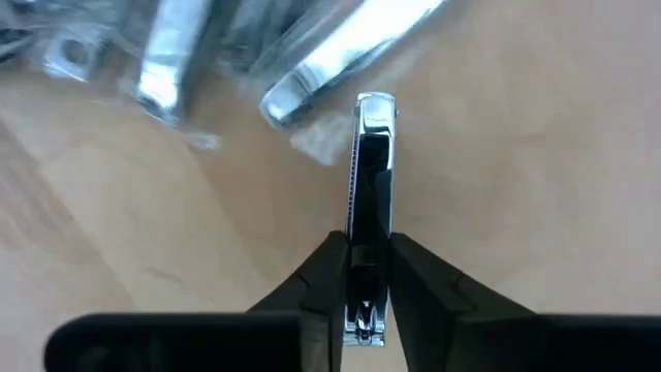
Input: please estimate depth for the point at 313,134
Roughly is fine.
Output: 0.11 m.
Input: does the point at 339,355 sit closer to the lens than the point at 254,93 does
Yes or no?
Output: Yes.
Input: depth of the slim silvery stick at 369,177
Roughly is fine.
Output: 0.10 m.
Input: What distance is there between the slim silvery stick at 369,177 and the point at 254,93? Roughly is fine.
Output: 0.04 m.
Input: Between the point at 555,299 and the point at 356,273, which is at greater depth?
Output: The point at 555,299.
